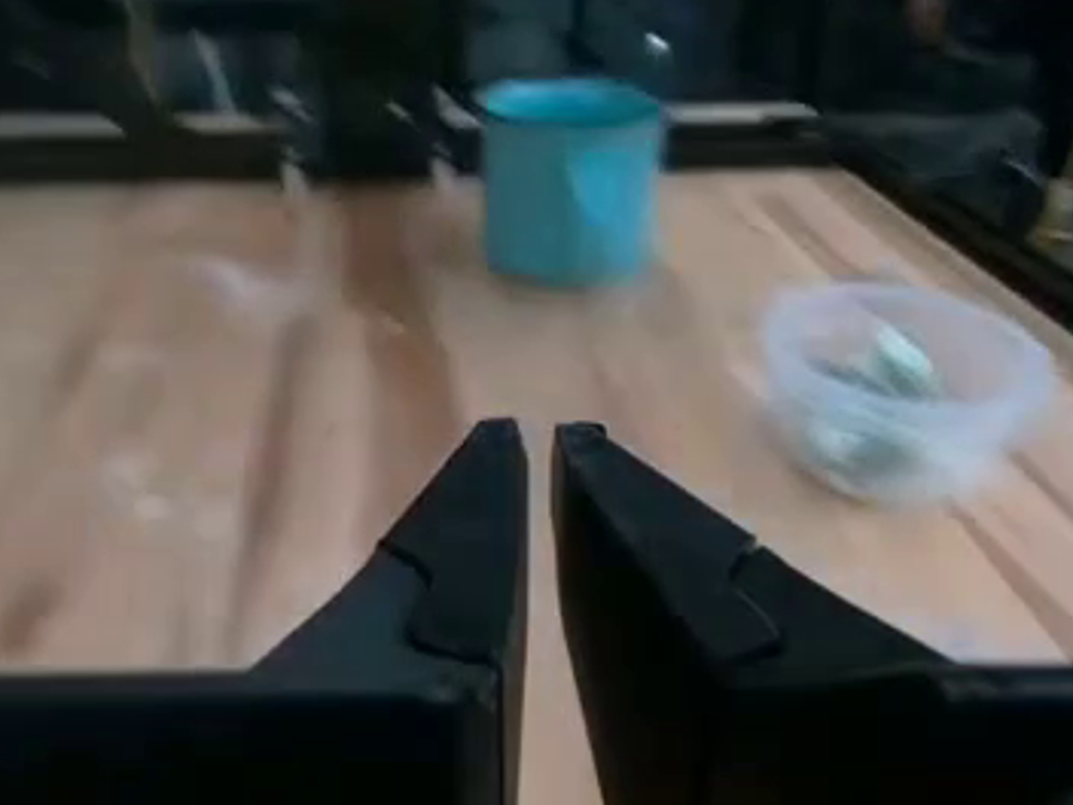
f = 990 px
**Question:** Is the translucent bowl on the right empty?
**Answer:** No, there is something pale inside the bowl.

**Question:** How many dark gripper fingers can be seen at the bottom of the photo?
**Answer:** Two

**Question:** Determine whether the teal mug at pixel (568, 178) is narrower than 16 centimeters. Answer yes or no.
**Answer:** Yes

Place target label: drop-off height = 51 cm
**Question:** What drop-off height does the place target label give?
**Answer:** The label gives a drop-off height of 51 cm.

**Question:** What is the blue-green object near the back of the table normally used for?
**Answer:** Holding drinks

